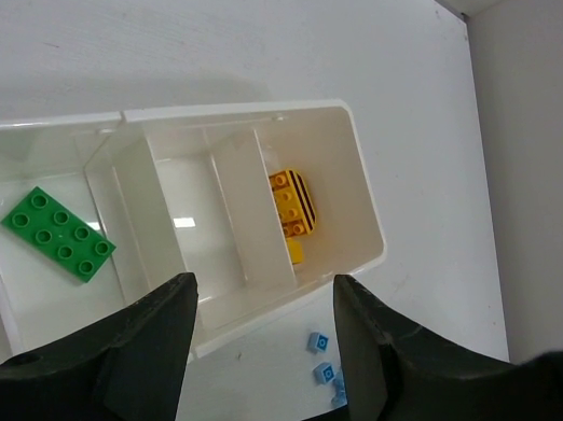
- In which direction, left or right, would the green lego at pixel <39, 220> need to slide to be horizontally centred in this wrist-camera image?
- right
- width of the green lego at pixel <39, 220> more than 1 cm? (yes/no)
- yes
